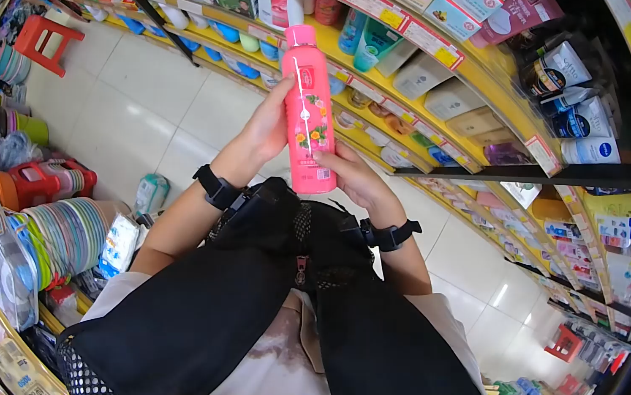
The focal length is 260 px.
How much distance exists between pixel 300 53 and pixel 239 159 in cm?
15.7

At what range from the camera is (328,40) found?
1.653 feet

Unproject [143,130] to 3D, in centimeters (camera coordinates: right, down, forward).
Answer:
(-93.8, -36.3, 117.1)

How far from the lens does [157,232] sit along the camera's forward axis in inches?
11.19

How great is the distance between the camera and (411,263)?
1.116 feet

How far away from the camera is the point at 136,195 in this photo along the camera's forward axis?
112.7 cm

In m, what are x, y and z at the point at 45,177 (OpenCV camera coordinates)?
(-1.308, -0.065, 0.744)

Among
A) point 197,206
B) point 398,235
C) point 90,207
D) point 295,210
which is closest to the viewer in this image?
point 197,206

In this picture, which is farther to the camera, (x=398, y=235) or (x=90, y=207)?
(x=90, y=207)

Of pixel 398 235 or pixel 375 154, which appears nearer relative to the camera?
pixel 398 235

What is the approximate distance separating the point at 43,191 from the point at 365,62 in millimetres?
1474

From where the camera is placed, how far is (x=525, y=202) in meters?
0.582

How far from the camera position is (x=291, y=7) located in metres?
0.436

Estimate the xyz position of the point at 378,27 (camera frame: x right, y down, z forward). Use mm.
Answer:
(121, -288, 372)

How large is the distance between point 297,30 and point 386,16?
0.426 feet

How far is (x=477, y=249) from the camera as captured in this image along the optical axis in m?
1.354

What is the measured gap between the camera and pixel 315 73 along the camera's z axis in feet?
0.978

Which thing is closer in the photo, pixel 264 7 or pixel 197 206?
pixel 197 206

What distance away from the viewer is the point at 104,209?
110.0 cm

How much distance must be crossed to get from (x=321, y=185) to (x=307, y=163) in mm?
33

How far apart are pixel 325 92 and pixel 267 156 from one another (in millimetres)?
110

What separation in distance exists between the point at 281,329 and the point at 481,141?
58.0cm

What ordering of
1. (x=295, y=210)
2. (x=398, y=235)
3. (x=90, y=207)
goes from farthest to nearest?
(x=90, y=207)
(x=295, y=210)
(x=398, y=235)
